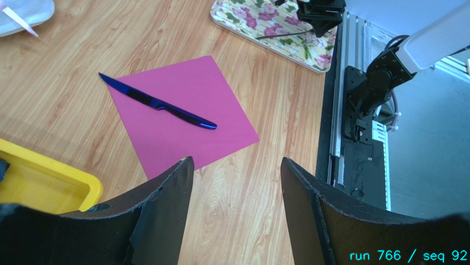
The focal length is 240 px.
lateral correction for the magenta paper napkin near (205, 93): left
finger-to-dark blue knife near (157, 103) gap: 299 mm
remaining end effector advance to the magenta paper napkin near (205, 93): 261 mm
